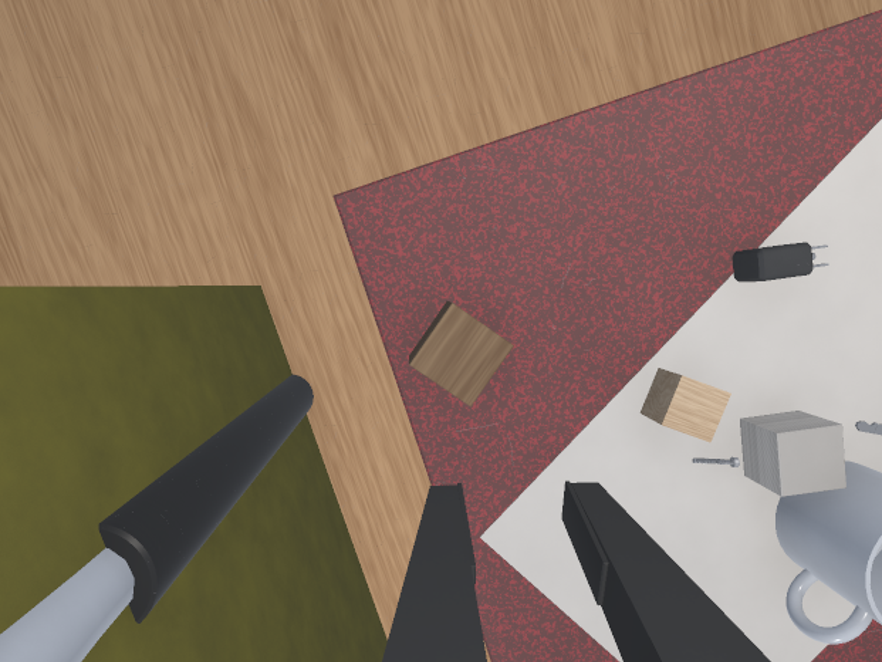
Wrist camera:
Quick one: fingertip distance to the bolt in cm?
The bolt is 36.1 cm away.

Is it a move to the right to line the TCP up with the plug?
yes

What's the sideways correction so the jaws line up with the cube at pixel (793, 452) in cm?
Estimate: 23.9 cm right.

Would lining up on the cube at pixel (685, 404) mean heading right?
yes

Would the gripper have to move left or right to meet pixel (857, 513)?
Easy: right.

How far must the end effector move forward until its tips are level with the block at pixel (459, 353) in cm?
Approximately 22.8 cm.

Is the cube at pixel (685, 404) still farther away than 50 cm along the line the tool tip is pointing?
no

